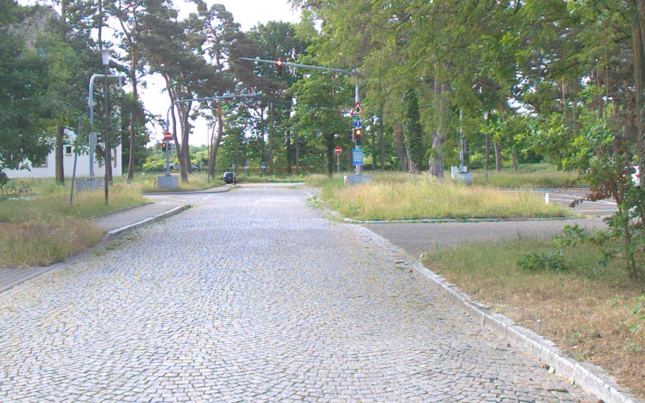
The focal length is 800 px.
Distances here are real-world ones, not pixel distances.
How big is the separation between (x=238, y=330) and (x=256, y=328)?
0.24 meters

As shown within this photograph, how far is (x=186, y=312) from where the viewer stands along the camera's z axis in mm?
8749

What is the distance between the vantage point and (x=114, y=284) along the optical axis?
11204mm

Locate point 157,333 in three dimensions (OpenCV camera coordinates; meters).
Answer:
(-1.58, 1.21, 7.68)

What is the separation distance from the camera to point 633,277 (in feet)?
31.3

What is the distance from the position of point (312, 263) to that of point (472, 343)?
6.23 m

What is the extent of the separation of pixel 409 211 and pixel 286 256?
418 inches

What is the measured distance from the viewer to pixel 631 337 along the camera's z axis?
641cm

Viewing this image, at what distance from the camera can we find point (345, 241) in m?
17.7

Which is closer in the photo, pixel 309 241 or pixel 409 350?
pixel 409 350

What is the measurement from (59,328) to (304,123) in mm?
66525

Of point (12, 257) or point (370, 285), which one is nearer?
point (370, 285)

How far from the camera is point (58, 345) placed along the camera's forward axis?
7.17 m

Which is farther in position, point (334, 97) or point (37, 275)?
point (334, 97)

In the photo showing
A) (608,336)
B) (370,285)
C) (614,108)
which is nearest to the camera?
(608,336)

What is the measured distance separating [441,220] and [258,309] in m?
15.6

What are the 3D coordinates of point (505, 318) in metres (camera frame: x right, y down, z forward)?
(1.83, 1.12, 8.16)

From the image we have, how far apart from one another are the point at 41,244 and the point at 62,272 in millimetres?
1962

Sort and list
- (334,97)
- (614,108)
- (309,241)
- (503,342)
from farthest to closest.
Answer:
(334,97), (309,241), (614,108), (503,342)

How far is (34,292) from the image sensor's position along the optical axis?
35.6 ft

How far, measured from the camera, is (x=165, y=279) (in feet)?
37.8

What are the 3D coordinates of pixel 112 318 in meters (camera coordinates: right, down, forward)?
(-2.27, 1.20, 8.62)

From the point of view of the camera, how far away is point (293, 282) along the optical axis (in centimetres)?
1100
